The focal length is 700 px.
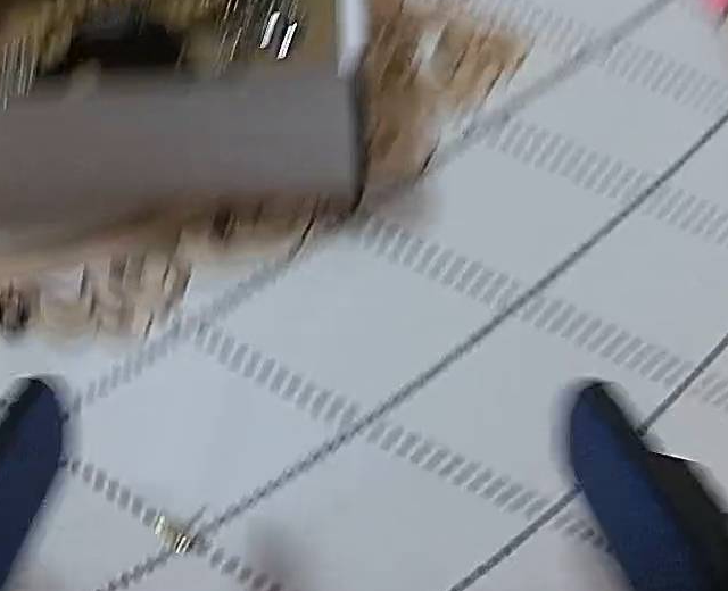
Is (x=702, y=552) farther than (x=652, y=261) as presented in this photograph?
No

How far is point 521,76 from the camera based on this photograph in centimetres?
24.9

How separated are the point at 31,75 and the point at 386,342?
0.18 metres

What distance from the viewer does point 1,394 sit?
0.21m

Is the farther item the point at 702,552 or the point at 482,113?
the point at 482,113

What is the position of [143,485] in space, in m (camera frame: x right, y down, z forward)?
(-0.064, 0.059, 0.198)

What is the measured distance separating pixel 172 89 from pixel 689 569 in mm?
156

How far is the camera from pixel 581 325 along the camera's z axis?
8.42 inches

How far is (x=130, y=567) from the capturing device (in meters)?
0.19

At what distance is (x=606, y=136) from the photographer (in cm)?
23.8

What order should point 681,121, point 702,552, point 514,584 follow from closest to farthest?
point 702,552, point 514,584, point 681,121

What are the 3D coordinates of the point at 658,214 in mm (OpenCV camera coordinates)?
(102, -25, 226)

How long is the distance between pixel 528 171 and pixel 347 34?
0.09 m

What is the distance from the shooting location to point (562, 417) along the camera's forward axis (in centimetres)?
20.4

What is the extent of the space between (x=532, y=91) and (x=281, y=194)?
0.10 m

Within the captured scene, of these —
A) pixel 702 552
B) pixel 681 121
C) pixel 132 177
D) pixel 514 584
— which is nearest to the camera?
pixel 702 552

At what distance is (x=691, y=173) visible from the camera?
232 mm

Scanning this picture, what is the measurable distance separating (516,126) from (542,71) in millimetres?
29

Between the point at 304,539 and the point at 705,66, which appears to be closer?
the point at 304,539

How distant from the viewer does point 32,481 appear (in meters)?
0.09

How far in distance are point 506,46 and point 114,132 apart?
0.15 metres

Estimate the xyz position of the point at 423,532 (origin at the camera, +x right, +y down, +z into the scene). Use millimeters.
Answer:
(18, 68, 193)

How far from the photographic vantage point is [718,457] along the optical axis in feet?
0.64
